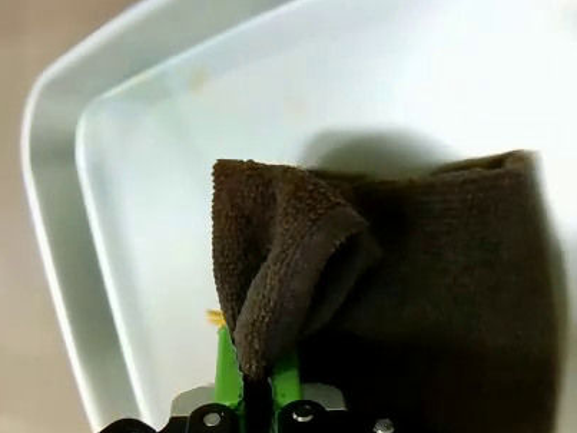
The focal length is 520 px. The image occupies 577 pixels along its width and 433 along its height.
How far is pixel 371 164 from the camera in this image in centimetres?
16.2

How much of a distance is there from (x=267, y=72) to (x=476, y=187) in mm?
84

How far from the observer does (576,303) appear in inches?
5.16

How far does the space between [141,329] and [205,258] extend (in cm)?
6.8

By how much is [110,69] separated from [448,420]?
0.621 feet

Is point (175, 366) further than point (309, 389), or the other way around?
point (175, 366)

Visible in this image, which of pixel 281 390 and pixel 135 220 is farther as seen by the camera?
pixel 135 220

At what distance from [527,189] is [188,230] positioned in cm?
13.8

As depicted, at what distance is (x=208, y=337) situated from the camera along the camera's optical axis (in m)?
0.23

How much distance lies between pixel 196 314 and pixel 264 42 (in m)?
0.12

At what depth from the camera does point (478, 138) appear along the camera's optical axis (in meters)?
0.14

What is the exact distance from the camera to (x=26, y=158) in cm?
24.3

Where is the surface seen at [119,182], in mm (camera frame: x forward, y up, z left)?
(241, 16, 81)

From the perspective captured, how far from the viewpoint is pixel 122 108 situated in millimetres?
228

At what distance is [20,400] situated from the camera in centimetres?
41.8

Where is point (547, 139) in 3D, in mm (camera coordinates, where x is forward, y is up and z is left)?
(128, 20, -70)

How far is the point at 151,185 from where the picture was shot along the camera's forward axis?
8.94 inches

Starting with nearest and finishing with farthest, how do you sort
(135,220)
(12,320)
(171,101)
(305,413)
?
(305,413)
(171,101)
(135,220)
(12,320)

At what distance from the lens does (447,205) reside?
13.3cm

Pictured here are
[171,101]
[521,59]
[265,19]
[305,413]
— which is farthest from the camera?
[171,101]

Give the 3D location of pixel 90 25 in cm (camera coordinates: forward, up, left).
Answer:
(23.5, 9.5, 9.7)

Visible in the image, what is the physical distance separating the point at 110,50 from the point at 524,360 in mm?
189

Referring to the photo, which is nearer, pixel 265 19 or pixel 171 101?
pixel 265 19
